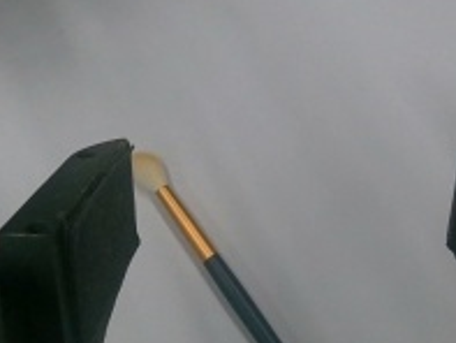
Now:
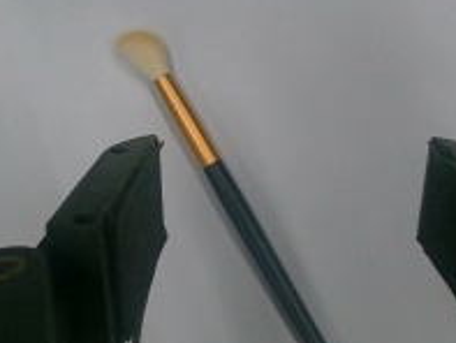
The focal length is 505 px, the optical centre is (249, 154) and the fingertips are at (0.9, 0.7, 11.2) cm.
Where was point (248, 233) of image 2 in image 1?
[249, 318]
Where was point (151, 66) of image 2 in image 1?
[152, 179]
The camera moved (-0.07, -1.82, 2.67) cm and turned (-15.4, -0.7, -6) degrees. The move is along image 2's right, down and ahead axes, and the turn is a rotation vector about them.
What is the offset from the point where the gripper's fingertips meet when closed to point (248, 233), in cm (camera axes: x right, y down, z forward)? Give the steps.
In image 1: (249, 318)
Lens distortion: small
With the camera's turn undone = (249, 318) rotated by (15.4, 0.7, 6) degrees = (246, 177)
Parallax in y = 177 - 233 = -56 px
Pixels from centre = 177 - 154 = 23 px
Depth = (focal length * move down - pixels from centre * move ahead) / parallax = (505 * (-1.82) - 23 * 2.67) / (-56) = (-919.1 - 61.41) / (-56) = -980.51 / (-56) = 17.5 cm
Right of the camera = (x - centre x) * depth / focal length = (248 - 249) * 17.5 / 505 = 0.0 cm
Down from the camera = (y - centre y) * depth / focal length = (233 - 154) * 17.5 / 505 = 2.7 cm
From the fingertips = (right, down, depth) - fingertips = (0.0, 2.7, 17.5) - (0.9, 0.7, 11.2) = (-0.9, 2.0, 6.3) cm
Would the fingertips close on that exact spot? no
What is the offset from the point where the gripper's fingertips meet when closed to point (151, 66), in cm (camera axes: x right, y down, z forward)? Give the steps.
In image 1: (152, 179)
Lens distortion: small
With the camera's turn undone = (152, 179) rotated by (15.4, 0.7, 6) degrees = (161, 31)
Parallax in y = 31 - 66 = -35 px
Pixels from centre = 31 - 154 = -123 px
Depth = (focal length * move down - pixels from centre * move ahead) / parallax = (505 * (-1.82) - (-123) * 2.67) / (-35) = (-919.1 - (-328.41)) / (-35) = -590.69 / (-35) = 16.9 cm
Right of the camera = (x - centre x) * depth / focal length = (151 - 249) * 16.9 / 505 = -3.3 cm
Down from the camera = (y - centre y) * depth / focal length = (66 - 154) * 16.9 / 505 = -2.9 cm
From the fingertips = (right, down, depth) - fingertips = (-3.3, -2.9, 16.9) - (0.9, 0.7, 11.2) = (-4.2, -3.6, 5.7) cm
Would the fingertips close on that exact spot? no
